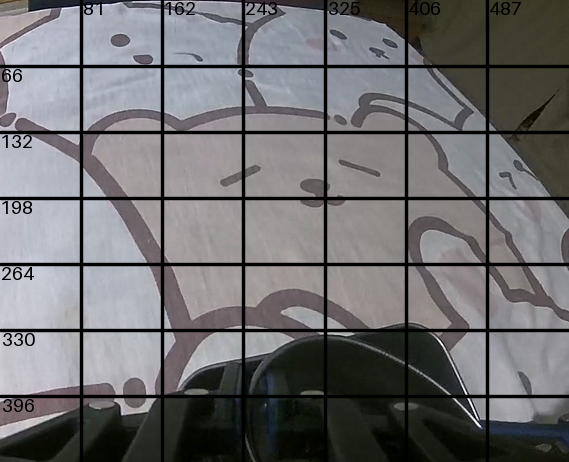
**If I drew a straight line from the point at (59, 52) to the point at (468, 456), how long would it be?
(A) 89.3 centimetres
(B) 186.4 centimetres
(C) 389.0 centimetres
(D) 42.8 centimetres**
D

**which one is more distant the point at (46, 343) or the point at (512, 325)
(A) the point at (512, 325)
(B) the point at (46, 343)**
A

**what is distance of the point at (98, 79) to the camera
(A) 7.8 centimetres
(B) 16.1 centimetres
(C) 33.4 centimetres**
C

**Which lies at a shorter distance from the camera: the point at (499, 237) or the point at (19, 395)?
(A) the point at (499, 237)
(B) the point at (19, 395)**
B

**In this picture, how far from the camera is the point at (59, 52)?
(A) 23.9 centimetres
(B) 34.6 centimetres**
B

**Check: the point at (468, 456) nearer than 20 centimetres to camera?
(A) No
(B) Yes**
B

